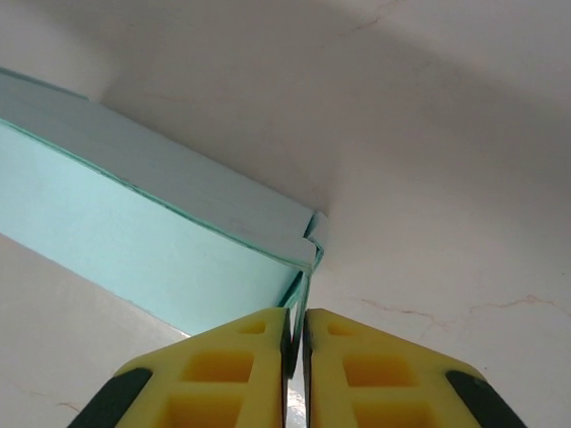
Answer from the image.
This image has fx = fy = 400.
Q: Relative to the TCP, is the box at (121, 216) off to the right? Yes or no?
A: No.
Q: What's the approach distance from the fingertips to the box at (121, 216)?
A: Approx. 3.2cm.
